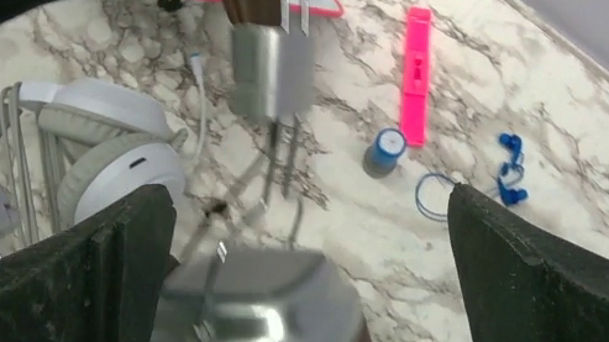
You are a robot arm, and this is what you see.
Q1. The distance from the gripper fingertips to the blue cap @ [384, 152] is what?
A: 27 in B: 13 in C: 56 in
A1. B

